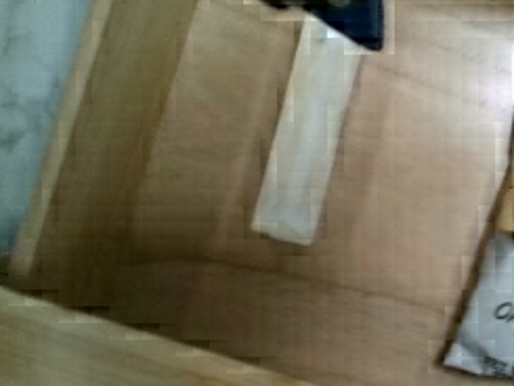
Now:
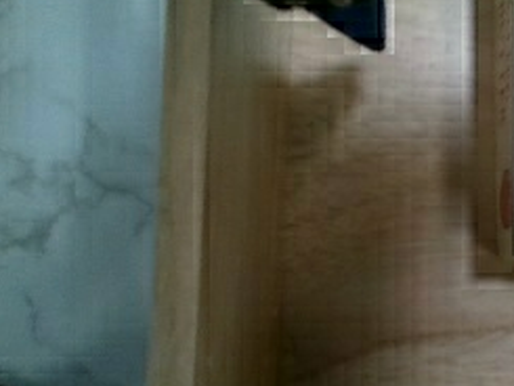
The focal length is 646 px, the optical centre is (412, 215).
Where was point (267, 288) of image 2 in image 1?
[117, 208]
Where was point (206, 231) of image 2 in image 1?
[64, 174]
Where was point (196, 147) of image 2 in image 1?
[67, 137]
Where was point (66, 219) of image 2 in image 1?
[28, 135]
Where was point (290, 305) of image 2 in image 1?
[137, 221]
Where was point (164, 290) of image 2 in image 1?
[38, 195]
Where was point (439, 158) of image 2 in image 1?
[244, 161]
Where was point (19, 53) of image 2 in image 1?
[25, 28]
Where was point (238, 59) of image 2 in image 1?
[109, 95]
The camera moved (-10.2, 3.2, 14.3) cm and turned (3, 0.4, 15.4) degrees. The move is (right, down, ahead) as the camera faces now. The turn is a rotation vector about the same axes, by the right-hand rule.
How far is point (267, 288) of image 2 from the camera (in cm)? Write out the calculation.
Same point in image 1: (117, 208)
Lens distortion: small
Corrected for the turn = (117, 208) rotated by (-3, -0.4, -15.4) degrees = (124, 321)
Shift in x = 124 − 267 = -143 px
Pixels from centre = 124 − 412 = -288 px
Depth = (focal length × move right − pixels from centre × move ahead) ÷ shift = (646 × (-10.2) − (-288) × 14.3) ÷ (-143) = (-6589.2 − (-4118.4)) ÷ (-143) = -2470.8 ÷ (-143) = 17.3 cm
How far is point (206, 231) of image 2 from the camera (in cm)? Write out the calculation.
Same point in image 1: (64, 174)
Lens distortion: small
Corrected for the turn = (64, 174) rotated by (-3, -0.4, -15.4) degrees = (64, 302)
Shift in x = 64 − 206 = -142 px
Pixels from centre = 64 − 412 = -348 px
Depth = (focal length × move right − pixels from centre × move ahead) ÷ shift = (646 × (-10.2) − (-348) × 14.3) ÷ (-142) = (-6589.2 − (-4976.4)) ÷ (-142) = -1612.8 ÷ (-142) = 11.4 cm
